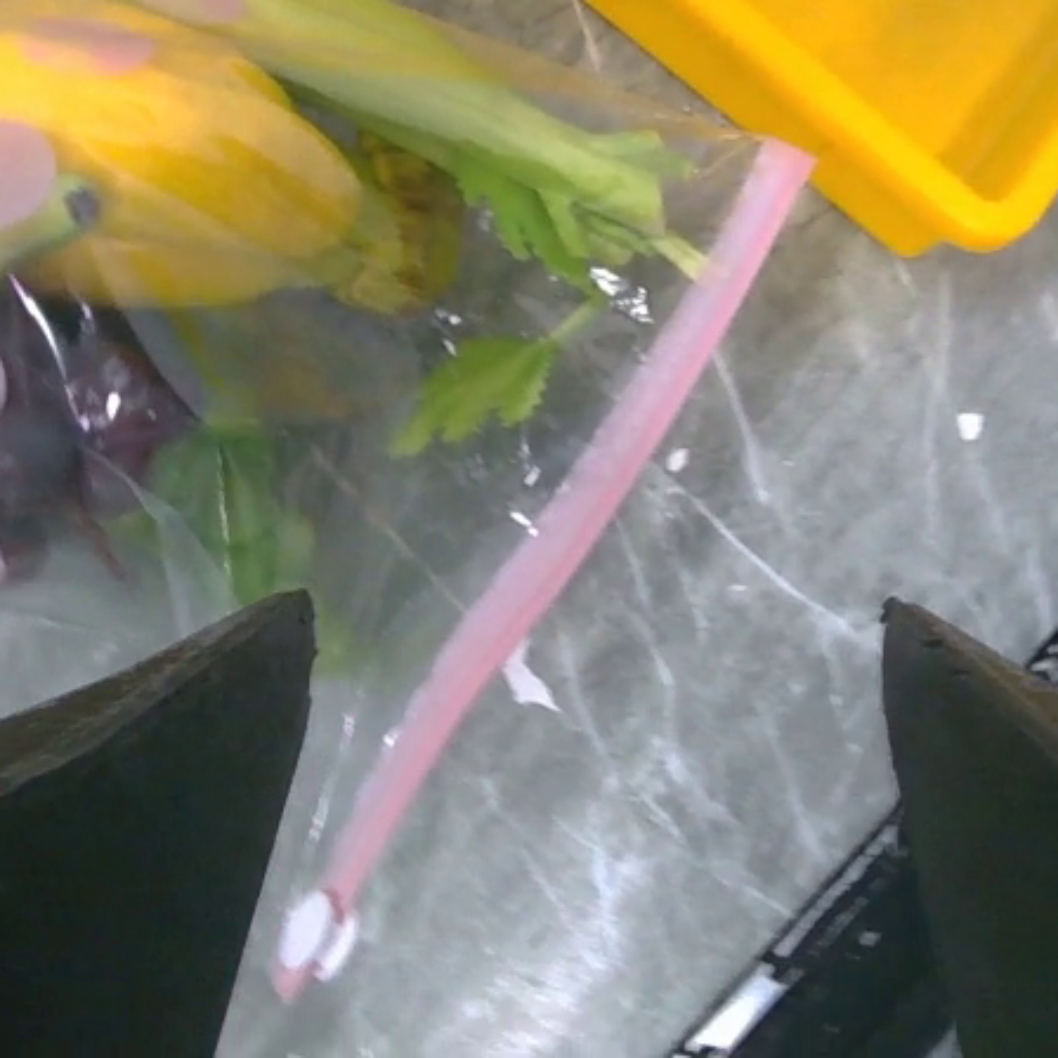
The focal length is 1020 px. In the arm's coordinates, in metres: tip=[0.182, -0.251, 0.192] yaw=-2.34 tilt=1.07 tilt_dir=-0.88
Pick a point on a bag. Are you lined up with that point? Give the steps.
Bag: at (192, 296)
Going straight down, the gripper lands at: (531, 638)
Offset right in the picture ≈ -0.079 m
Offset up in the picture ≈ 0.073 m
Picture right, in the arm's axes = (cos(yaw), sin(yaw)) = (cos(-2.34), sin(-2.34)) = (-0.696, -0.718)
Picture up, in the arm's axes = (-sin(yaw), cos(yaw)) = (0.718, -0.696)
Move = offset right * picture right + offset up * picture up = -0.079 * (-0.696, -0.718) + 0.073 * (0.718, -0.696) = (0.107, 0.006) m
Goal = tip + move = (0.182, -0.251) + (0.107, 0.006) = (0.289, -0.245) m
Distance to move = sqrt(0.107^2 + 0.006^2) = 0.107 m
Lined up (within 0.02 m)? 0.107 >= 0.02, so no
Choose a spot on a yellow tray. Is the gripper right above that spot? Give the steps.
Yellow tray: at (929, 48)
Going straight down, the gripper lands at: (531, 638)
Offset right in the picture ≈ 0.146 m
Offset up in the picture ≈ 0.220 m
Picture right, in the arm's axes = (cos(yaw), sin(yaw)) = (cos(-2.34), sin(-2.34)) = (-0.696, -0.718)
Picture up, in the arm's axes = (-sin(yaw), cos(yaw)) = (0.718, -0.696)
Move = offset right * picture right + offset up * picture up = 0.146 * (-0.696, -0.718) + 0.220 * (0.718, -0.696) = (0.056, -0.258) m
Goal = tip + move = (0.182, -0.251) + (0.056, -0.258) = (0.238, -0.509) m
Distance to move = sqrt(0.056^2 + (-0.258)^2) = 0.264 m
Lined up (within 0.02 m)? 0.264 >= 0.02, so no
